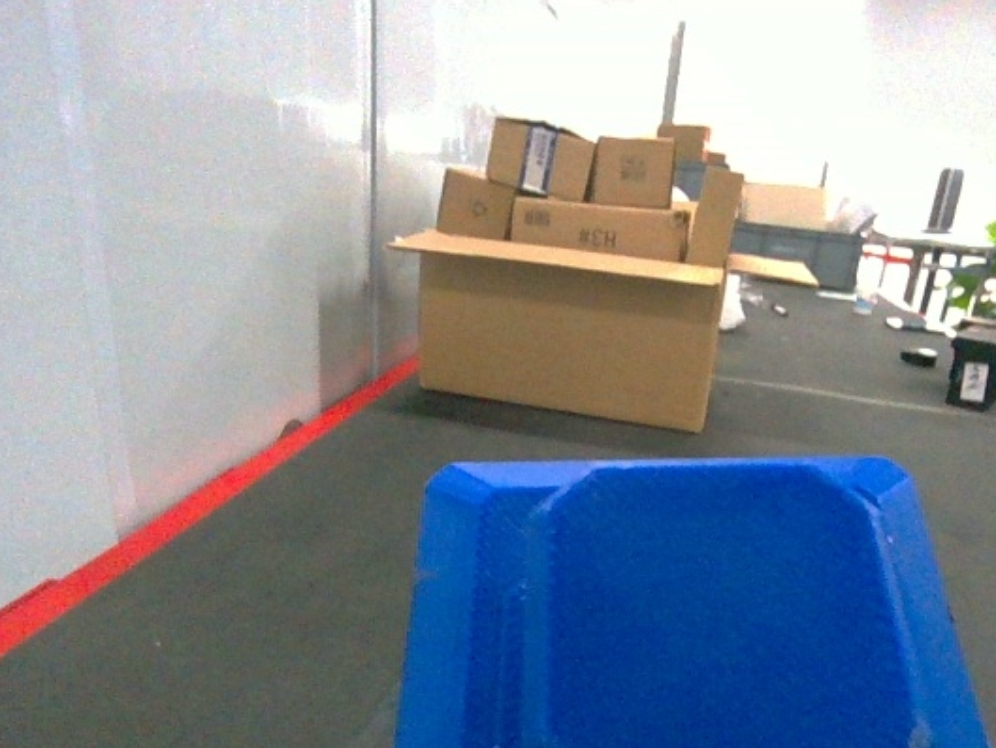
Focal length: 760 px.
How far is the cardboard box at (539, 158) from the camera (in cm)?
111.0
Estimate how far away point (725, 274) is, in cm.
107.4
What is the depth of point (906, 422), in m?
1.34
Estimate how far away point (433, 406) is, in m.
1.16
